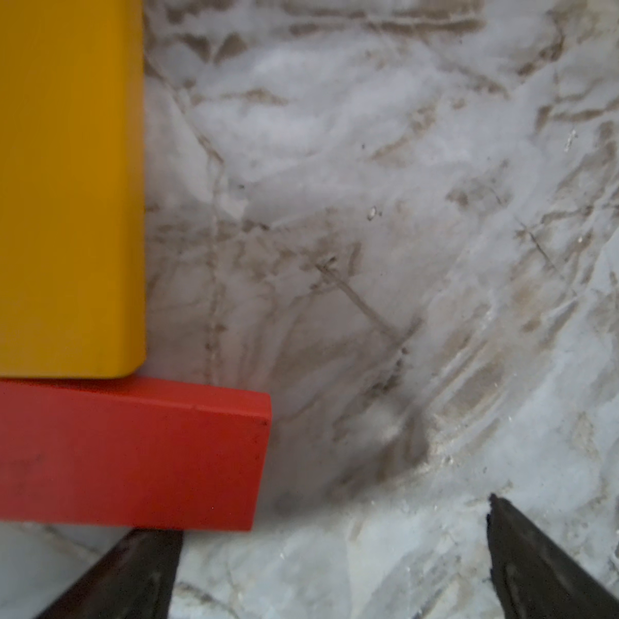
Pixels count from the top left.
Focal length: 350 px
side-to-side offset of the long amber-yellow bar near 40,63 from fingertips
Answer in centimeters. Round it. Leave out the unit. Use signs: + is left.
5

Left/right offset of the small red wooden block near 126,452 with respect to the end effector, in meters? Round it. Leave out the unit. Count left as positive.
0.05

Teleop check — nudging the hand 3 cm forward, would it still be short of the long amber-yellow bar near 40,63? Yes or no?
no

